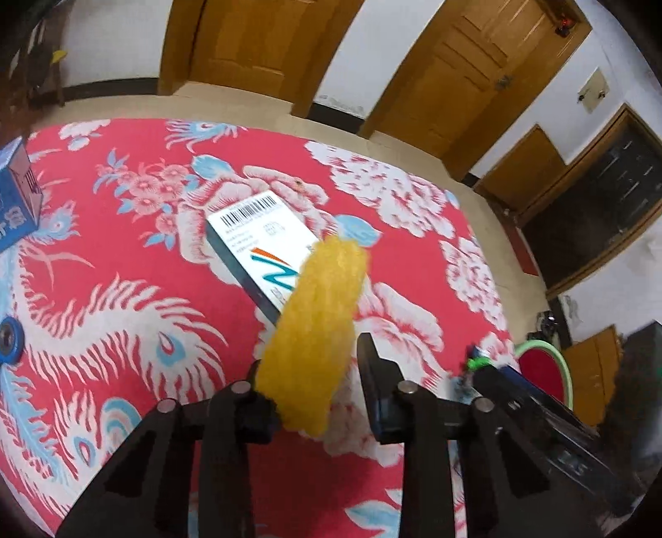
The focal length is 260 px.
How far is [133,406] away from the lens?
0.268 feet

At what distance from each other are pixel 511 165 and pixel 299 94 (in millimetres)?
1768

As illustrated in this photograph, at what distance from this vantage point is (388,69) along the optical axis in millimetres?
1110

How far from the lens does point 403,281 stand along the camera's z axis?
0.19m

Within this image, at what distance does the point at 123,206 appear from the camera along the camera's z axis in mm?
128

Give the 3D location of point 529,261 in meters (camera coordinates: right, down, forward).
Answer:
(1.860, -0.084, 1.858)

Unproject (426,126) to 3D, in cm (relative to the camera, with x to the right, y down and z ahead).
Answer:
(74.4, -110.4, 166.3)

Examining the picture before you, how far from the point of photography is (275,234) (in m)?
0.14

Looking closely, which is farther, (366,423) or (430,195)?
(430,195)

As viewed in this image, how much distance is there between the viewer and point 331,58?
3.423ft

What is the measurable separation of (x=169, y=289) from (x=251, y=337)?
0.05 m

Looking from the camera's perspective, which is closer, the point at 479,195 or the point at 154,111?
the point at 154,111

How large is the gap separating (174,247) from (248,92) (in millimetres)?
1753

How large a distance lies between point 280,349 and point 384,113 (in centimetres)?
169.4

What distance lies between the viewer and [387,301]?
0.578ft

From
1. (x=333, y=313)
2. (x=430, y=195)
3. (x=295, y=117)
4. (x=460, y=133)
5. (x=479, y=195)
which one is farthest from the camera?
(x=479, y=195)

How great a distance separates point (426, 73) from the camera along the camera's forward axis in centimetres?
125.7
